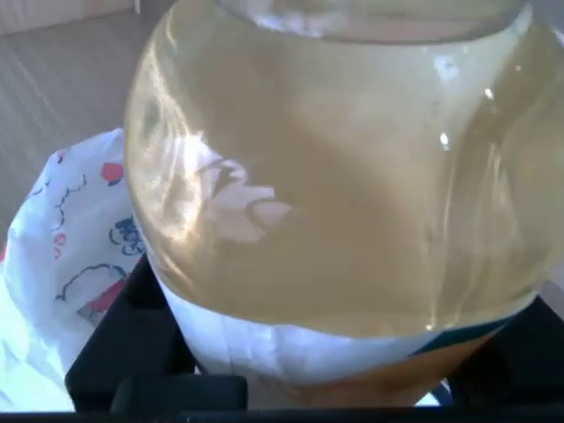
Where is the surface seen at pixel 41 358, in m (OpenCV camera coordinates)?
(-0.153, 0.094, 0.237)

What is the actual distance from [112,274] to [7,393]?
0.115 metres

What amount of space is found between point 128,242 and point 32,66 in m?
0.318

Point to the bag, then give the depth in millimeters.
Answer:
(62, 270), 296 millimeters

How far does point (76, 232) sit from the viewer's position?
31.7 cm

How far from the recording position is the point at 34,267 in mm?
259

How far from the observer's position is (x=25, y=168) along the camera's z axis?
0.400 meters

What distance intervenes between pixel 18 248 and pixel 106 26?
1.493 ft

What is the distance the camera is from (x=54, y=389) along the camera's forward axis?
238mm

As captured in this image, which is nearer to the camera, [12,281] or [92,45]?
[12,281]

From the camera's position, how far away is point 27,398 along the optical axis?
0.804 ft

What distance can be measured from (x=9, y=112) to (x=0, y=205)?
0.137 m

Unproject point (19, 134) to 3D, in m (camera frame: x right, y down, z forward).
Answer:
(-0.299, -0.088, 0.424)

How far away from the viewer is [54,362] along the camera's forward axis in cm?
23.5

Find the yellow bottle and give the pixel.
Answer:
(369, 176)

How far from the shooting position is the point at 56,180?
0.980 feet

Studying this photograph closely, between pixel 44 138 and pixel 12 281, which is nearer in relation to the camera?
pixel 12 281

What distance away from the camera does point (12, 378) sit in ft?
0.806
